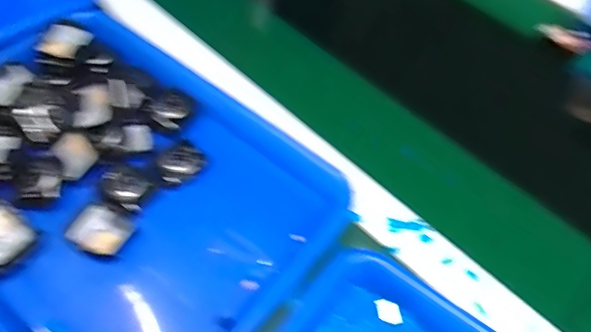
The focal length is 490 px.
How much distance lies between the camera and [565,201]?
1001 mm

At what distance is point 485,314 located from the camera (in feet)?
1.219

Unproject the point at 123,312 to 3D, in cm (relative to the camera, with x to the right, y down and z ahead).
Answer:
(-12.1, 10.2, 34.6)

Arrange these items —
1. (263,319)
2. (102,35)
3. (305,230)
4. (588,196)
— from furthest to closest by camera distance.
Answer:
(588,196)
(102,35)
(305,230)
(263,319)

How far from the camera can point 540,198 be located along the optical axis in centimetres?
104.7

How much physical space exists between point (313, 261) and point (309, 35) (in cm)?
89.6

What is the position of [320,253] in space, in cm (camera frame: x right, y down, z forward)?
(1.8, 6.3, 36.0)

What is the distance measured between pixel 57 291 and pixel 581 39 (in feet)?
1.930

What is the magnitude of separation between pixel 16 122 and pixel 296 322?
272 millimetres

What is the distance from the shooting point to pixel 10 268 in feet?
1.153

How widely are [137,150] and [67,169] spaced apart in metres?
0.055

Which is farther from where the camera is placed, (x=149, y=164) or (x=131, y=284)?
(x=149, y=164)

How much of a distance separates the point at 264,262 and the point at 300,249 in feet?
0.095

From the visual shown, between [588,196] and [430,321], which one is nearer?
[430,321]

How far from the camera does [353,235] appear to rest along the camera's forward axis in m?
0.398

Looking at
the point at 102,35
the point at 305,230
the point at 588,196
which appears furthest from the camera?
the point at 588,196

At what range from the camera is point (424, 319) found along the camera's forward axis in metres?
0.357

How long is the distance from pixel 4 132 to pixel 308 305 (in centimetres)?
27.5

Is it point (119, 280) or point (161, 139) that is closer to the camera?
point (119, 280)

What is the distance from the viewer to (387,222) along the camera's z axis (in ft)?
1.339

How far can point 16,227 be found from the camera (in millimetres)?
358

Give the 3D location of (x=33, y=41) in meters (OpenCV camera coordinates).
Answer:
(-0.236, -0.112, 0.446)

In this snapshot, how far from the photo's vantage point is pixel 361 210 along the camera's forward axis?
41.1 centimetres
